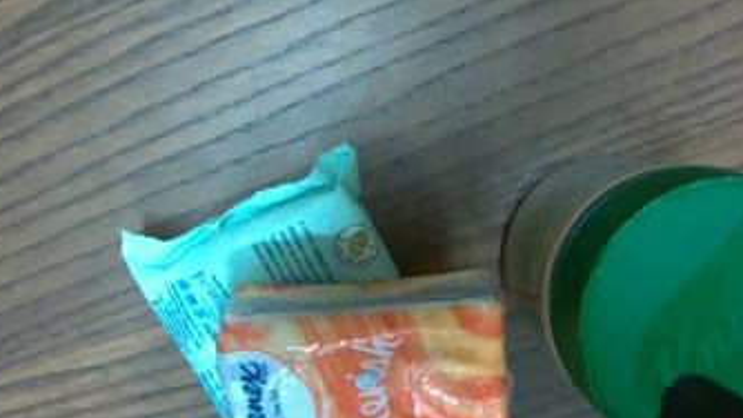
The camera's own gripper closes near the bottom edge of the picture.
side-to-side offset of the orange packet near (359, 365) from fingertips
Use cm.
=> Right by 1.1 centimetres
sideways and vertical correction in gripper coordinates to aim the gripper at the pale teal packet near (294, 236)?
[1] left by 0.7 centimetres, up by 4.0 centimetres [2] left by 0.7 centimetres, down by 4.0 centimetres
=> [2]
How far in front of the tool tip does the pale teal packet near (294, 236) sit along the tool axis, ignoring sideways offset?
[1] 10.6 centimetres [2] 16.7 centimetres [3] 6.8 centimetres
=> [1]
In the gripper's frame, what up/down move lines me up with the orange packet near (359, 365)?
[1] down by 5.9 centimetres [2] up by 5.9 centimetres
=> [1]
